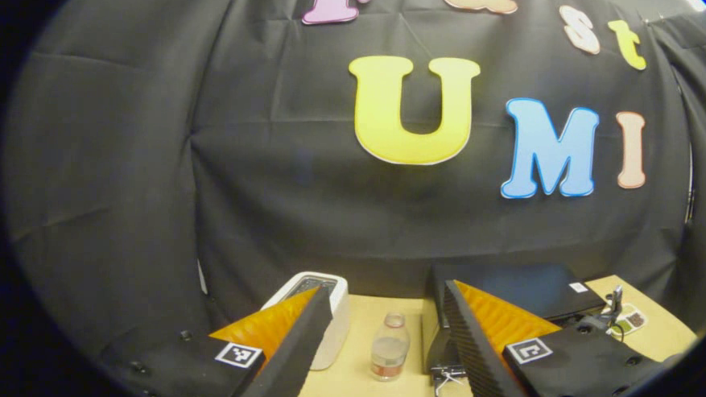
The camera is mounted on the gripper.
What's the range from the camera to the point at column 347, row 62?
61.7 cm
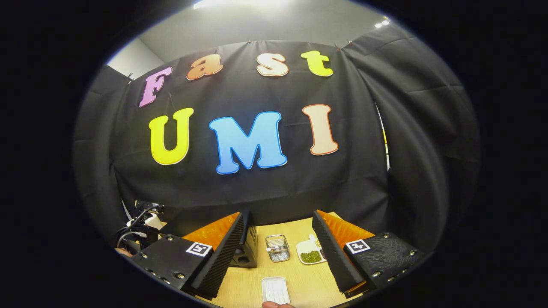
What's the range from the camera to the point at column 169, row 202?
55.5 cm
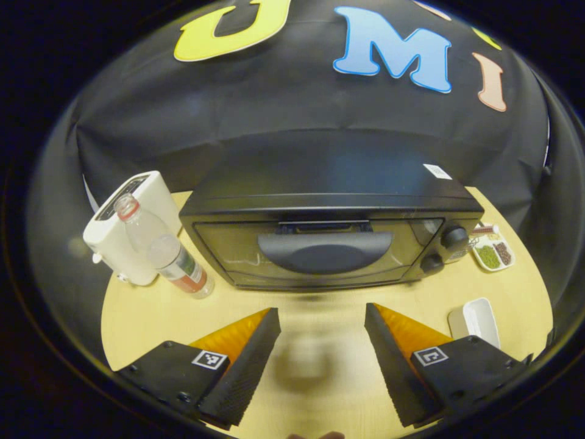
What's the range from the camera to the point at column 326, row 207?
14.3 cm
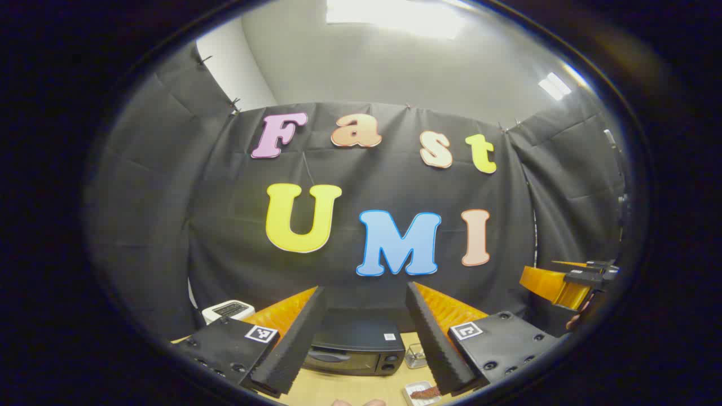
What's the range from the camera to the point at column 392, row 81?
160.0 cm
